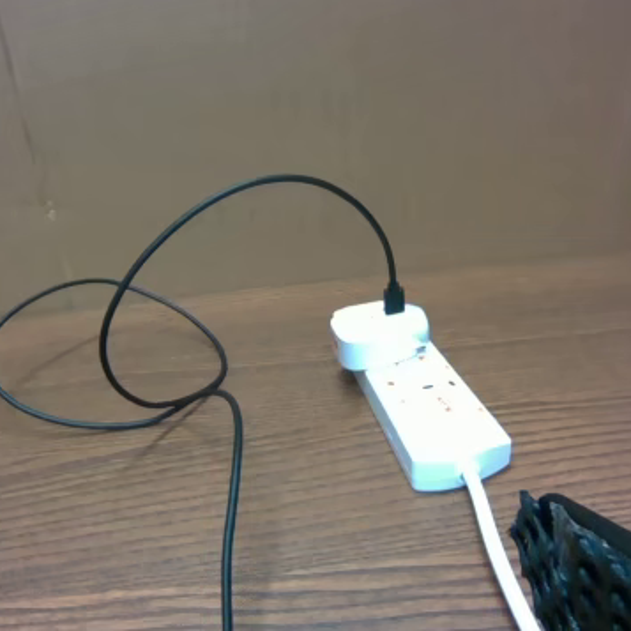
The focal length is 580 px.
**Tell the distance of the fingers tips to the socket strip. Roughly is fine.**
~28 cm.

